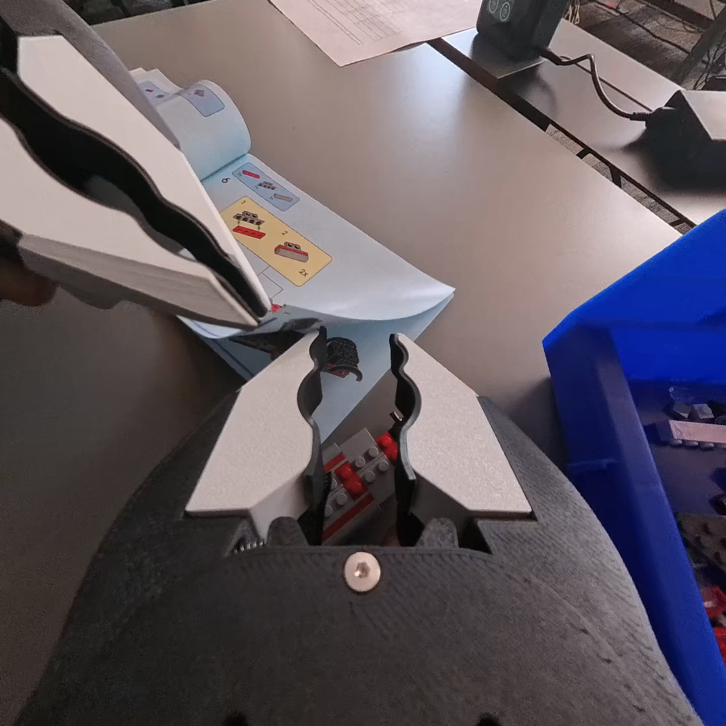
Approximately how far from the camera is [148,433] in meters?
0.155

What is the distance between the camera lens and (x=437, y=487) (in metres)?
0.068

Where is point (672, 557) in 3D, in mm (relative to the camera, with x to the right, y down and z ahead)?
(99, 62, 97)

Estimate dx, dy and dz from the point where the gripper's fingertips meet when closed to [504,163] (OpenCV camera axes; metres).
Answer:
(0.117, -0.148, 0.096)

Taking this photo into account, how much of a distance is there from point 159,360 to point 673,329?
256 mm

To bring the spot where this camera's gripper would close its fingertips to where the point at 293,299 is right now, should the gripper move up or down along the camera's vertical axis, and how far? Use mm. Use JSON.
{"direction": "up", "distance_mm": 25}

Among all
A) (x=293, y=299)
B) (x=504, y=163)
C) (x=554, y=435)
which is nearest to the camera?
(x=554, y=435)

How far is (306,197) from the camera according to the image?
0.224 meters

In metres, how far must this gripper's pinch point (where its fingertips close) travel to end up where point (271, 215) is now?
0.126

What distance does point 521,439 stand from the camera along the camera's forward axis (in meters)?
0.081

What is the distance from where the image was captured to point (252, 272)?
12.0 cm

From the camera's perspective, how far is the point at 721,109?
245 mm

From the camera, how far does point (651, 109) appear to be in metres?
0.289

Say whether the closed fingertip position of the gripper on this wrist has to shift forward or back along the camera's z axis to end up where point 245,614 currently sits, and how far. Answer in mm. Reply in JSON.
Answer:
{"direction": "back", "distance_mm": 107}

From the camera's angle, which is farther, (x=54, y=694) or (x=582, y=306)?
(x=582, y=306)

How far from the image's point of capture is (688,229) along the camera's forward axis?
0.770 feet

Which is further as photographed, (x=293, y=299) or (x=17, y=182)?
(x=293, y=299)

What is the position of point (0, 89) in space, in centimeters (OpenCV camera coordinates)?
(-10.5, -7.9, 8.8)

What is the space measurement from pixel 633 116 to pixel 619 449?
31.3cm

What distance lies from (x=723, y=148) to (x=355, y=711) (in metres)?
0.399

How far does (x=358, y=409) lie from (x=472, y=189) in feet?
0.642

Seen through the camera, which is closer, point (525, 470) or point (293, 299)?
point (525, 470)

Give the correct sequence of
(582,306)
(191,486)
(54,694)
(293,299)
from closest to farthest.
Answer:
1. (54,694)
2. (191,486)
3. (582,306)
4. (293,299)

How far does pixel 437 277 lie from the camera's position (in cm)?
20.2

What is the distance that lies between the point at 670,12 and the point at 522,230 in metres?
3.642

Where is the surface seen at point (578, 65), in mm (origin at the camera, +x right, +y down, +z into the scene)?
(224, -308, 316)

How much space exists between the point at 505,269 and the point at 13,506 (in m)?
0.296
